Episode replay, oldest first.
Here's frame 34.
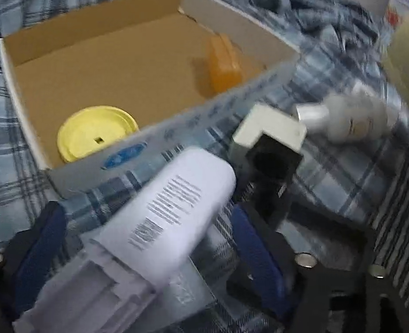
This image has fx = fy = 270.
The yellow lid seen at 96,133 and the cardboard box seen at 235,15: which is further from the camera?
The cardboard box
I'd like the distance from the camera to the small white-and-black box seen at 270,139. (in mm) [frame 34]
Roughly 157 millimetres
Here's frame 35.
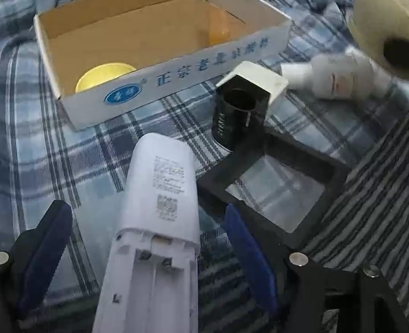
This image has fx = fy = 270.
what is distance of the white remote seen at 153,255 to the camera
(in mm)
Roughly 105 millimetres
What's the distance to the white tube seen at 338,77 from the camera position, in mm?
Roughly 198 millimetres
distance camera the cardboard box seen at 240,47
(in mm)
Roughly 227 millimetres
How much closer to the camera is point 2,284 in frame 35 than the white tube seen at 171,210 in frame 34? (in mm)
71 millimetres
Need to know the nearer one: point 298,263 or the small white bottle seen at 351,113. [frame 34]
Point 298,263
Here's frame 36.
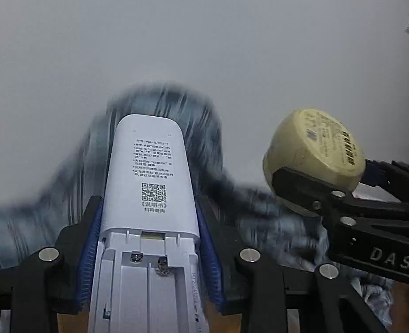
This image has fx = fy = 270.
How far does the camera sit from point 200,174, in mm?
Roughly 339 millimetres
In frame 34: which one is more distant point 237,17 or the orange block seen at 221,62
Point 237,17
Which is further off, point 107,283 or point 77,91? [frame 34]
Point 77,91
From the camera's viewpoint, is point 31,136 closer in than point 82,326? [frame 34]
No
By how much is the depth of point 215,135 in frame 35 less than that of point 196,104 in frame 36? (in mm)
143 millimetres
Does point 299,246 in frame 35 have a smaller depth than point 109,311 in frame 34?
No
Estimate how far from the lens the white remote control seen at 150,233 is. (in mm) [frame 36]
Roughly 95 millimetres
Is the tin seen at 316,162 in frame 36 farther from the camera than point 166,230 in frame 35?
Yes
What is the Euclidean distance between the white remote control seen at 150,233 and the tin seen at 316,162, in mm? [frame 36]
Roughly 102 millimetres
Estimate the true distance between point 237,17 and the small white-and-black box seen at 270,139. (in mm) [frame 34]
Roughly 185 millimetres
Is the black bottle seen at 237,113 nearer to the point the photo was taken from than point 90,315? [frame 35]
No
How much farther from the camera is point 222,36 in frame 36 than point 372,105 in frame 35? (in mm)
215 millimetres
